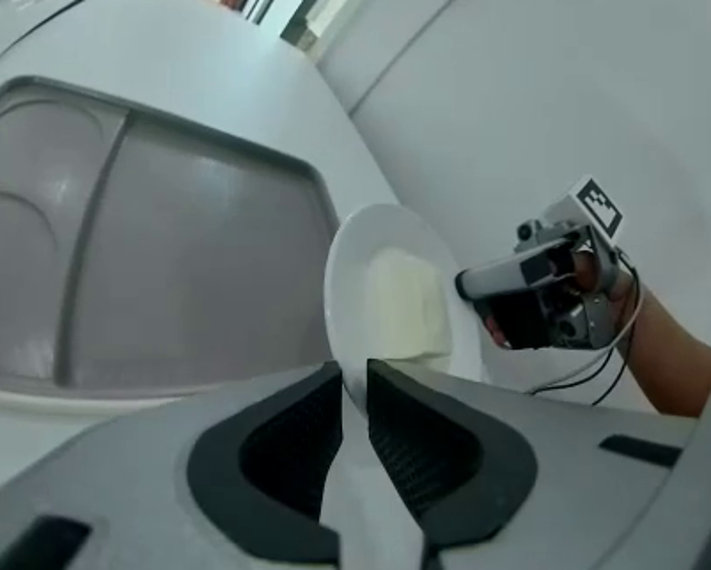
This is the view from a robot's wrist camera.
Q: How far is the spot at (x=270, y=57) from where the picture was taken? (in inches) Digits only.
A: 20.8
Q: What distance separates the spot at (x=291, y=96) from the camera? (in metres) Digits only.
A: 0.469
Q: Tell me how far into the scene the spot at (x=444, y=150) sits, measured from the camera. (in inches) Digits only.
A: 19.6
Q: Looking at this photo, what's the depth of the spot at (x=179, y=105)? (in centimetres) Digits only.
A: 25.1
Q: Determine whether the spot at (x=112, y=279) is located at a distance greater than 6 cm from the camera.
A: yes
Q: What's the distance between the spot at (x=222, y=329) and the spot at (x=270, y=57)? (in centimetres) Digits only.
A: 72.7
